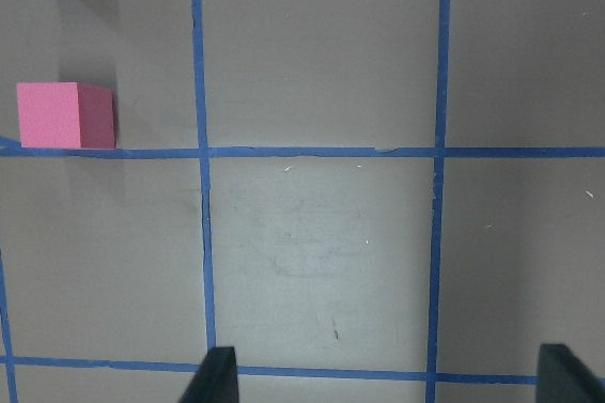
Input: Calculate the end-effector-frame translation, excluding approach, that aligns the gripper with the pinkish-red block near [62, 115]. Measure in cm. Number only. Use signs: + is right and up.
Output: [-28.5, 8.1]
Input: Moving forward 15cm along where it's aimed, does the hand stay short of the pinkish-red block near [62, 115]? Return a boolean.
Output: true
